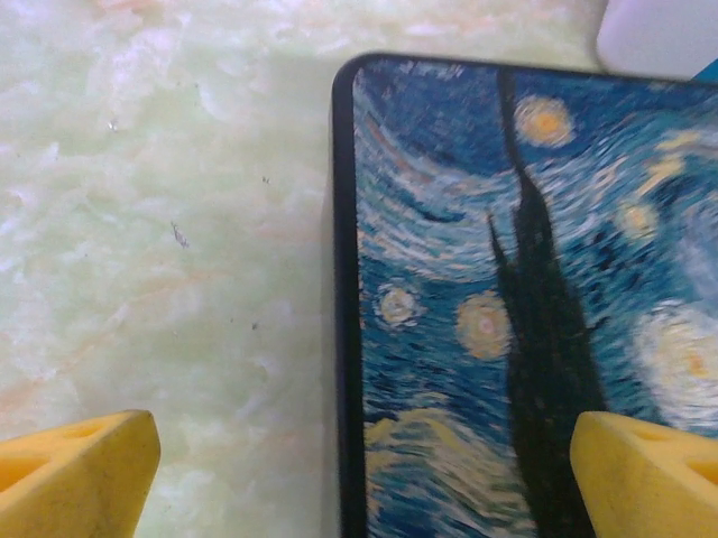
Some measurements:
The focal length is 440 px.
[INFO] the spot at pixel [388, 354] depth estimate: 9.6 cm
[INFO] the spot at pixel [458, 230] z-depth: 10.9 cm
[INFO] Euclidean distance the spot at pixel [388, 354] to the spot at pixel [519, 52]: 22.2 cm
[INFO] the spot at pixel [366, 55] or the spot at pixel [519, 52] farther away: The spot at pixel [519, 52]
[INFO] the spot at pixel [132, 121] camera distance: 19.8 cm
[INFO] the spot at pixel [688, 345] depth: 10.8 cm
